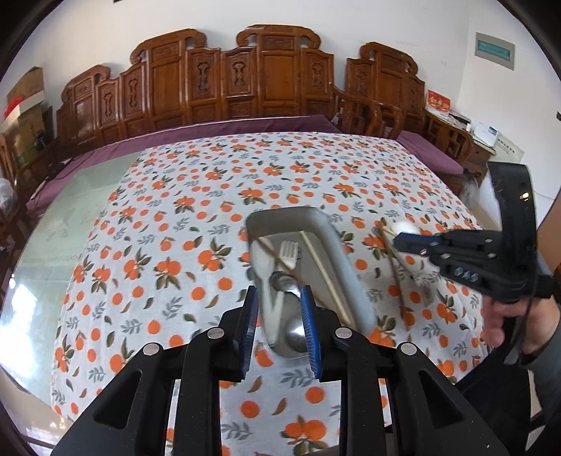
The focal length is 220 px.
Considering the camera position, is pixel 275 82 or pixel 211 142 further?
pixel 275 82

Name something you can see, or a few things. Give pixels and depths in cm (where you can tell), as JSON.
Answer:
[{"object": "white spoon", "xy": [263, 276], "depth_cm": 29.4}, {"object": "dark chopstick", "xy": [275, 255], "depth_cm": 31.2}, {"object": "metal spoon", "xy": [290, 330], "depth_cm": 24.6}, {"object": "metal tray", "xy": [350, 276]}, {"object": "pale chopstick", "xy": [324, 272], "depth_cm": 30.5}, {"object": "counter", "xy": [196, 224], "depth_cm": 36.8}]

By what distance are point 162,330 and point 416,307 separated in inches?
14.26

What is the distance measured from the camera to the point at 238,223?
1.225 feet

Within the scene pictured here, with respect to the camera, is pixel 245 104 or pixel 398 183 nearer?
pixel 398 183

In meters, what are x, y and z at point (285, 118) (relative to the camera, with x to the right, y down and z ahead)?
(0.032, -0.720, 1.151)

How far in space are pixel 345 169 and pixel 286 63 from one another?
1.022 m

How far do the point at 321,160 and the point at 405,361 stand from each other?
22.00 inches

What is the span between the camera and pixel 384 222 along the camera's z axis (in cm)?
39.4

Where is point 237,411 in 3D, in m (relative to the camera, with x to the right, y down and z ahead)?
(-0.047, 0.190, 0.176)

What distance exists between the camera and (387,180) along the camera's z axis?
50.6cm

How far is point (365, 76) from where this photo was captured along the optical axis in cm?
108.2

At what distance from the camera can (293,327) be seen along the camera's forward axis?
0.816 ft

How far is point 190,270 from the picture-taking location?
302mm

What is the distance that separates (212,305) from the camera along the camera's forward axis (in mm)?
267

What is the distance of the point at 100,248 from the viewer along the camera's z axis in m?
0.315

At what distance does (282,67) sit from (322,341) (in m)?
1.434

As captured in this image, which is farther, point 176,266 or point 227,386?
point 176,266
